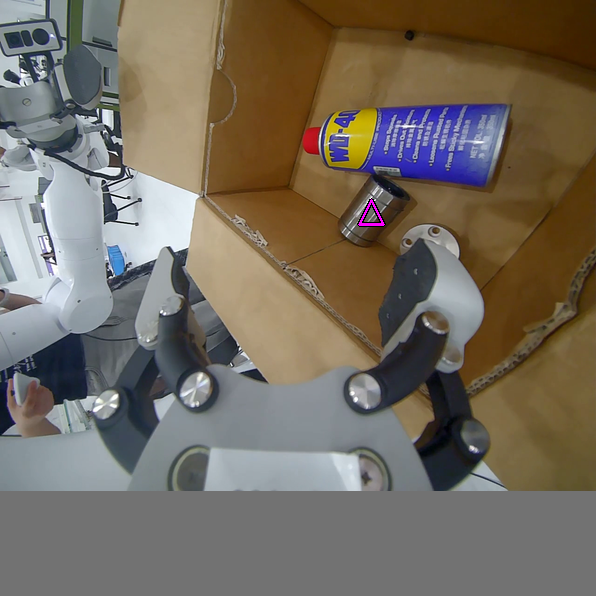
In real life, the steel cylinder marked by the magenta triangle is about 0.08 metres long.
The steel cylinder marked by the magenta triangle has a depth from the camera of 0.24 metres.
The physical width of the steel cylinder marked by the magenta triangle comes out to 0.05 metres.
